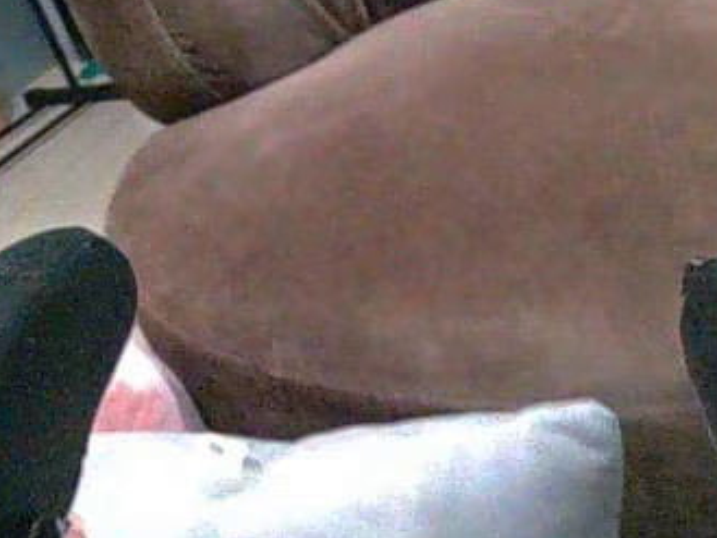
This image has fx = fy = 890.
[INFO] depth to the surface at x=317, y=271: 47.7 cm.
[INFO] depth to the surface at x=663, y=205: 41.8 cm.
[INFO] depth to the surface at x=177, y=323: 53.5 cm.
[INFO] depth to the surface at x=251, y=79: 73.9 cm.
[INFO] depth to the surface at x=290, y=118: 60.4 cm.
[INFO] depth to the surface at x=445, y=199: 47.0 cm.
